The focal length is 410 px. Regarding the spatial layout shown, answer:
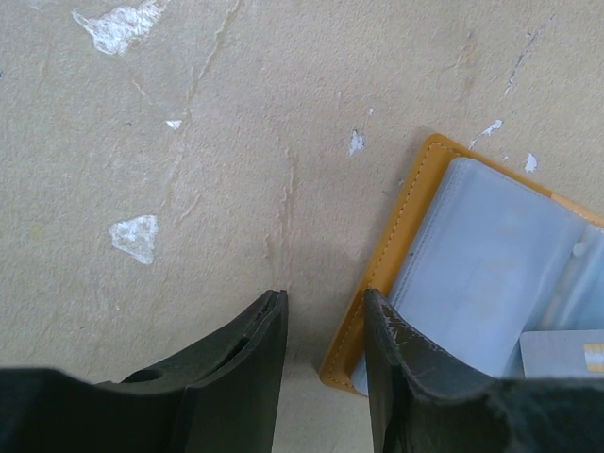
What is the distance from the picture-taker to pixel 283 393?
159mm

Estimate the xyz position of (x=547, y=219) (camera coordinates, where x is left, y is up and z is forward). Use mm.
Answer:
(-93, 3, 144)

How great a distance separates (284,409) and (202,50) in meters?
0.135

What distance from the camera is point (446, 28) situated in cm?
14.5

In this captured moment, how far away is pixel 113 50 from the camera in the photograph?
14.1 centimetres

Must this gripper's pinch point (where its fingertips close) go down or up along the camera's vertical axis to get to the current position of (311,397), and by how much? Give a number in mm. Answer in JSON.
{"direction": "down", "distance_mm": 41}

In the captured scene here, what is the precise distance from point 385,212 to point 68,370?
128 mm

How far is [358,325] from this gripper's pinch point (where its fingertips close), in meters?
0.020

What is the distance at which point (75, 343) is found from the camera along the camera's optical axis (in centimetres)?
15.3

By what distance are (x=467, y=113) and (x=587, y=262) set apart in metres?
0.075

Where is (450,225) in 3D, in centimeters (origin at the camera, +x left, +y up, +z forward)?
(-5.5, 0.1, 14.5)

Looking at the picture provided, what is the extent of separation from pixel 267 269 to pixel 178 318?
0.037 metres

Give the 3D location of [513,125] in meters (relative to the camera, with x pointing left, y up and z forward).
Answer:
(-0.083, 0.039, 0.150)

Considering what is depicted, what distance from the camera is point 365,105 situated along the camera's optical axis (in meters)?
0.147

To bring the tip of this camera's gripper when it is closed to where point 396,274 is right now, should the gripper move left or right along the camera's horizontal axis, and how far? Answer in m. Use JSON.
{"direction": "right", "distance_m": 0.028}

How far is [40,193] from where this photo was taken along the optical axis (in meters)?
0.146

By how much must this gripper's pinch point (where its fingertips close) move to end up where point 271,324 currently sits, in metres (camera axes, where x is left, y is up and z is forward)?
(0.017, 0.000, -0.036)

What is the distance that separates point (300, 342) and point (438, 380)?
95mm

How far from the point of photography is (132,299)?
15.2 cm

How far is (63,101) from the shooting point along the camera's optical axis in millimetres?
142

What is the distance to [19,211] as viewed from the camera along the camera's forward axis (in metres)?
0.146

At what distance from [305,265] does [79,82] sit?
0.098m
